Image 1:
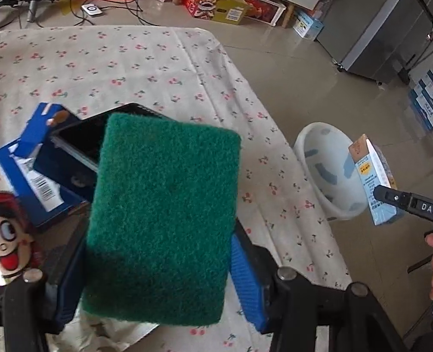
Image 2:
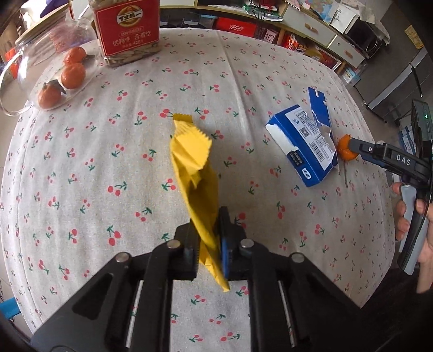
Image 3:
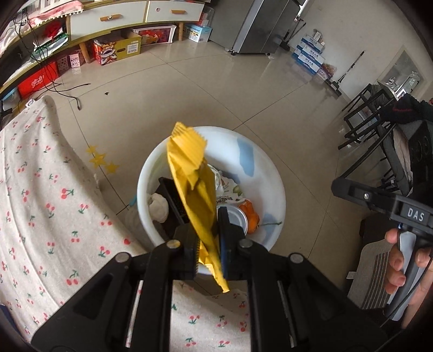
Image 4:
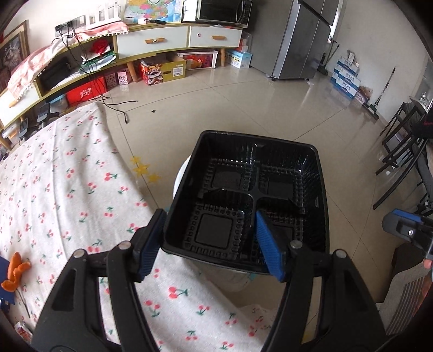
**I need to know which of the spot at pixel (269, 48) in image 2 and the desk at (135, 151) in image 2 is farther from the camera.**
Probably the spot at pixel (269, 48) in image 2.

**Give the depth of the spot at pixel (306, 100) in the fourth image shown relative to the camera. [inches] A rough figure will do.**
It's about 44 in away.

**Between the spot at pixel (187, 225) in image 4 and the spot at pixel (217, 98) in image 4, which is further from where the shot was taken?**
The spot at pixel (217, 98) in image 4 is more distant.

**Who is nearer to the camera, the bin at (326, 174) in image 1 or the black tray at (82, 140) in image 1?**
It's the black tray.

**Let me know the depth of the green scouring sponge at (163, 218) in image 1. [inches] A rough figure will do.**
I'd estimate 4 in.

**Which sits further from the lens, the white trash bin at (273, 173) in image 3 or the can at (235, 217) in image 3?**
The white trash bin is the farther one.

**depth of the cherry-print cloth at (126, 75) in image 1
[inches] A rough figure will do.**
Close to 12 in.

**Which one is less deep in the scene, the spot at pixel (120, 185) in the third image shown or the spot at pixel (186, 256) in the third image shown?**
It looks like the spot at pixel (186, 256) in the third image shown is nearer.

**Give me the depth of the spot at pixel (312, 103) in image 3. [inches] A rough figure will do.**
48 in, roughly.

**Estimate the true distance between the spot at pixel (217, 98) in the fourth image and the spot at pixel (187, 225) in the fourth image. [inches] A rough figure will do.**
The distance is about 36 in.

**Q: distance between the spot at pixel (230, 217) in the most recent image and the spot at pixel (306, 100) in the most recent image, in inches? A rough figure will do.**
Roughly 56 in in a straight line.

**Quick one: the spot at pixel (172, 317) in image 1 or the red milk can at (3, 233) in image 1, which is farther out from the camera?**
Looks like the red milk can at (3, 233) in image 1.

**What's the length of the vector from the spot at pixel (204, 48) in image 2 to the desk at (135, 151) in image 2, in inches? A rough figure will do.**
Estimated: 8 in.

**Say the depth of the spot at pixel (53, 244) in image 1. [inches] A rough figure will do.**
I'd estimate 7 in.

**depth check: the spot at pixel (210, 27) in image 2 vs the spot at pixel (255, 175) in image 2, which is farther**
The spot at pixel (210, 27) in image 2 is the more distant one.

